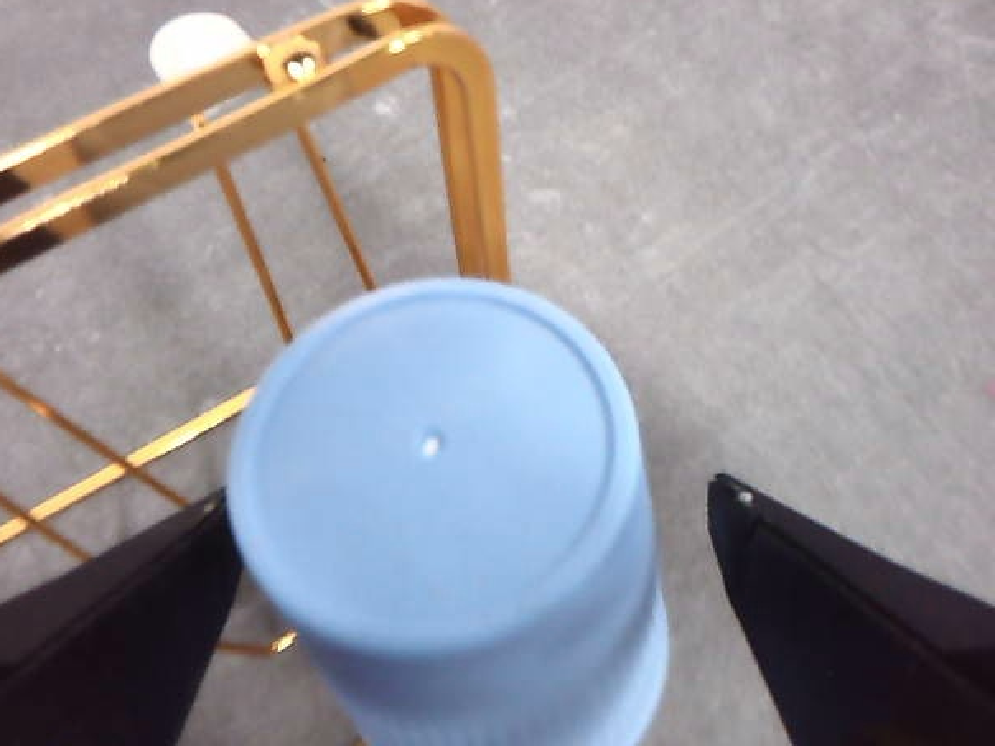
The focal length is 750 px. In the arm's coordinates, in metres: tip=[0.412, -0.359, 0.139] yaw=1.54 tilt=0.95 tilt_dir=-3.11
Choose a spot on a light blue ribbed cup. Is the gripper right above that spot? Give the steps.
Light blue ribbed cup: at (440, 499)
Spot straight below the gripper: (479, 503)
Error right in the picture: about -0.002 m
Error up in the picture: about -0.013 m
Picture right, in the arm's axes = (cos(yaw), sin(yaw)) = (cos(1.54), sin(1.54)) = (0.031, 1.000)
Picture up, in the arm's axes = (-sin(yaw), cos(yaw)) = (-1.000, 0.031)
Move = error right * picture right + error up * picture up = -0.002 * (0.031, 1.000) + (-0.013) * (-1.000, 0.031) = (0.013, -0.002) m
New position = tip + move = (0.412, -0.359) + (0.013, -0.002) = (0.425, -0.361) m
Distance to move = sqrt(0.013^2 + (-0.002)^2) = 0.013 m
Lined up (within 0.02 m)? 0.013 < 0.02, so yes
